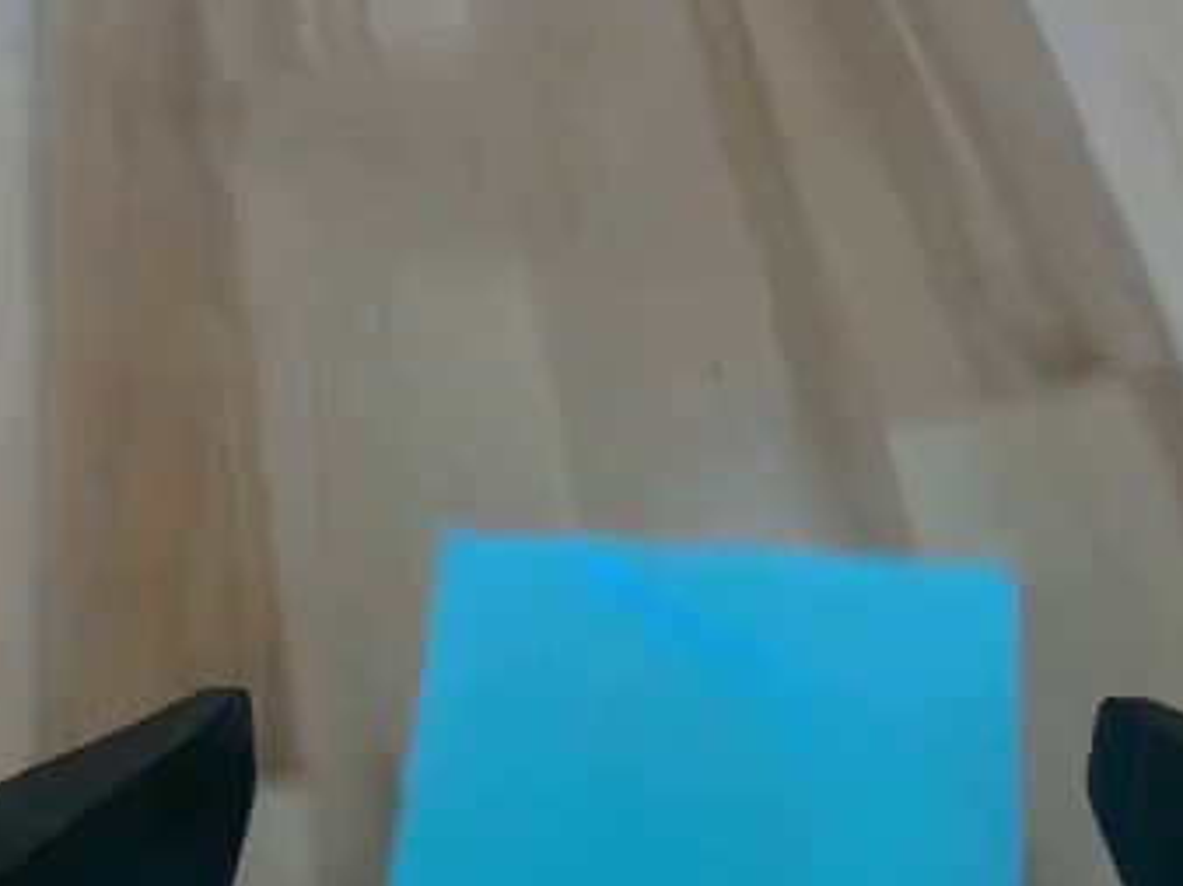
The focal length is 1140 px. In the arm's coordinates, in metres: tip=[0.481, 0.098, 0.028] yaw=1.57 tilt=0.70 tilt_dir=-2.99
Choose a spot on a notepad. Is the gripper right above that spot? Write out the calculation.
Notepad: at (691, 842)
Spot straight below the gripper: (713, 798)
Error right in the picture ≈ -0.003 m
Error up in the picture ≈ -0.005 m
Picture right, in the arm's axes = (cos(yaw), sin(yaw)) = (cos(1.57), sin(1.57)) = (0.001, 1.000)
Picture up, in the arm's axes = (-sin(yaw), cos(yaw)) = (-1.000, 0.001)
Move = error right × picture right + error up × picture up = -0.003 × (0.001, 1.000) + (-0.005) × (-1.000, 0.001) = (0.005, -0.003) m
New position = tip + move = (0.481, 0.098) + (0.005, -0.003) = (0.486, 0.095) m
Length of the move = √(0.005² + (-0.003)²) = 0.006 m
Lined up (within 0.02 m)? 0.006 < 0.02, so yes
